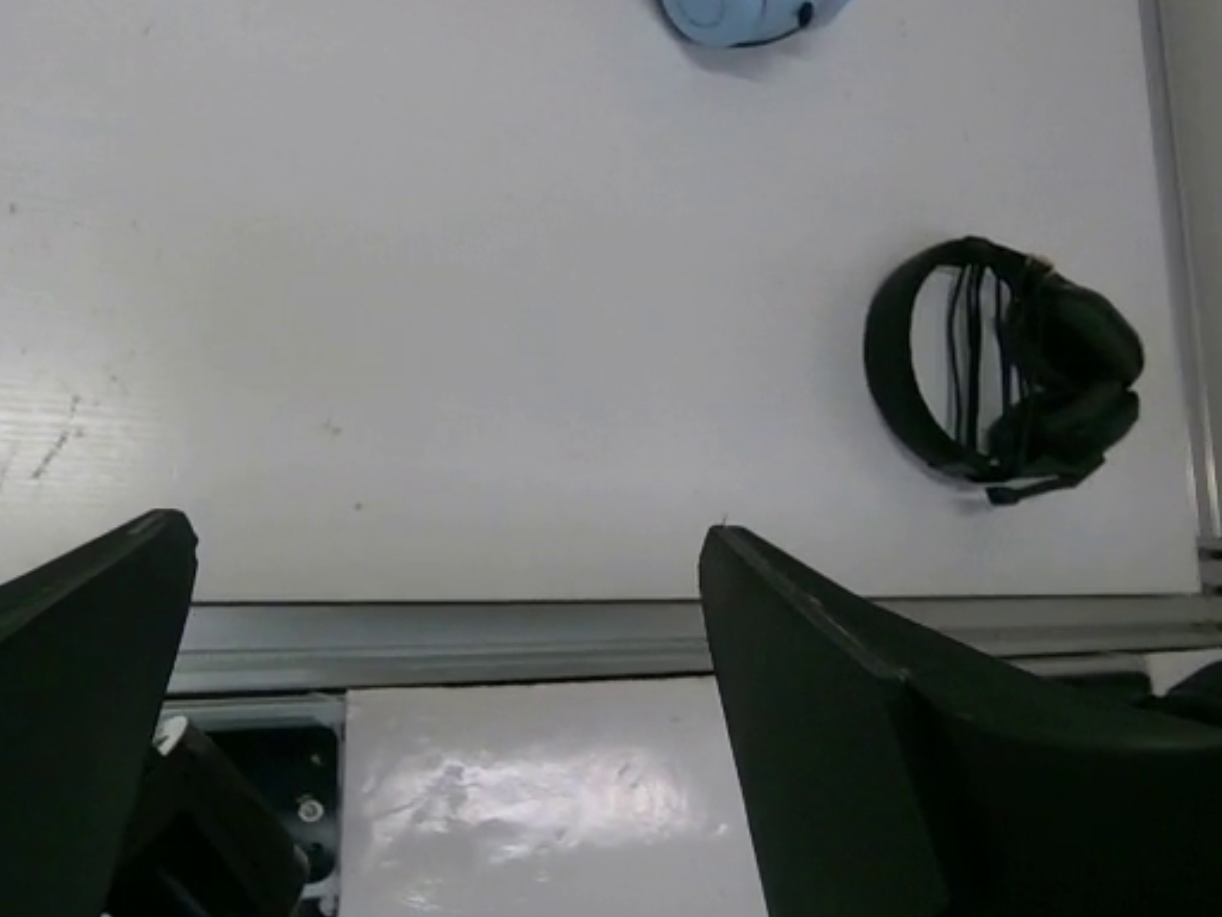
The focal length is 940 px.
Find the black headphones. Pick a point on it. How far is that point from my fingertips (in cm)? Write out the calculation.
Where the fingertips would meet: at (441, 536), depth ≈ 14.9 cm
Black headphones: at (1070, 357), depth ≈ 63.6 cm
Ahead = object depth − fingertip depth = 63.6 − 14.9 = 48.7 cm
Right of the fingertips ≈ 41.0 cm
Down from the fingertips ≈ -6.7 cm
Straight-line distance = √(ahead² + right² + down²) = √(48.7² + 41.0² + (-6.7)²) = 64.0 cm
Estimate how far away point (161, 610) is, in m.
0.14
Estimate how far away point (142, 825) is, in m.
0.27
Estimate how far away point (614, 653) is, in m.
0.51
